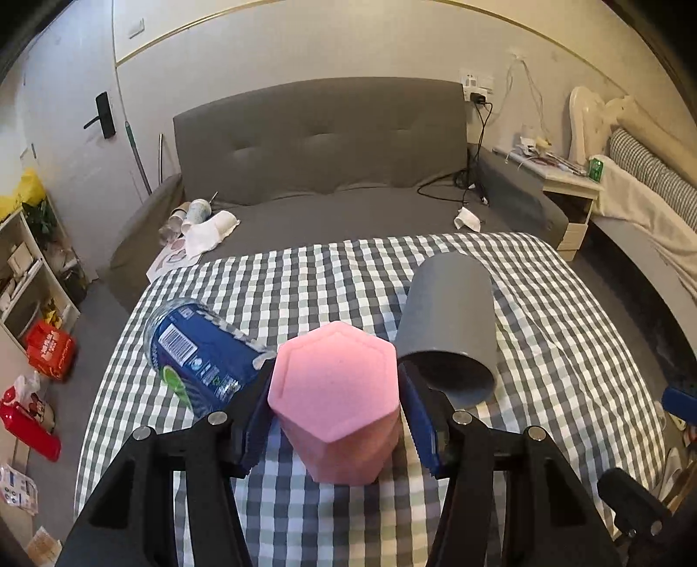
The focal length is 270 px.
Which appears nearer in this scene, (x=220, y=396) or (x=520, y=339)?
(x=220, y=396)

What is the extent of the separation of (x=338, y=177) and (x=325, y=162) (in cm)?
7.5

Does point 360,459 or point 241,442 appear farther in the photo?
point 360,459

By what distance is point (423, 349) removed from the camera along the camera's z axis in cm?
13.4

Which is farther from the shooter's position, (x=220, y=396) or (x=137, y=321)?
(x=137, y=321)

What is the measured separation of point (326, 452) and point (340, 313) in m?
0.167

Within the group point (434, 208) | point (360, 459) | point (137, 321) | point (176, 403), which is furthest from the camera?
point (434, 208)

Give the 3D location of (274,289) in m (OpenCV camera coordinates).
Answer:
(-0.068, -0.010, 0.277)

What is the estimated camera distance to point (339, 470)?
0.343 feet

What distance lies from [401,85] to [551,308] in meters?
0.945

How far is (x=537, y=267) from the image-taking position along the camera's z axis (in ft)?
0.887

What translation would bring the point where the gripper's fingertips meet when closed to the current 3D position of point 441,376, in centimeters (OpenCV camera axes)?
(7.4, 2.1, 4.8)

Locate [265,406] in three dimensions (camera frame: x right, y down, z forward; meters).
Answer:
(-0.026, 0.038, 0.088)

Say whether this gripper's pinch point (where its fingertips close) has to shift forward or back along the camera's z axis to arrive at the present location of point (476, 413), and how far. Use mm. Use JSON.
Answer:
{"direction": "forward", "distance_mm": 32}

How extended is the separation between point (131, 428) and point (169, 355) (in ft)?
0.359

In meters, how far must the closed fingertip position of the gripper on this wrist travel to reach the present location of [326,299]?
0.134

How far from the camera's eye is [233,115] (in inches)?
30.22

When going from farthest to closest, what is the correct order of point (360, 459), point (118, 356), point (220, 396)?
point (118, 356)
point (220, 396)
point (360, 459)

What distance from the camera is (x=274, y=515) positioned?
124mm

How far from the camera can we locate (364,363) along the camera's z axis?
0.098 m

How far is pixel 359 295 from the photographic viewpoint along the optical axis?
0.257 metres

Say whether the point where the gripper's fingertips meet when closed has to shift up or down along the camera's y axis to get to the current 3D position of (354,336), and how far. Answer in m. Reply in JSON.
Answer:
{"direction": "up", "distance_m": 0.020}

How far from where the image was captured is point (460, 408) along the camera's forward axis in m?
0.160

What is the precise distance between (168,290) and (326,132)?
0.818 m

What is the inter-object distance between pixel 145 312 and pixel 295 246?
48.7cm

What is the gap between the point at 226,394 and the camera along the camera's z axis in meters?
0.124

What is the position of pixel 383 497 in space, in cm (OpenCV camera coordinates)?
(2.7, 12.2, 13.1)
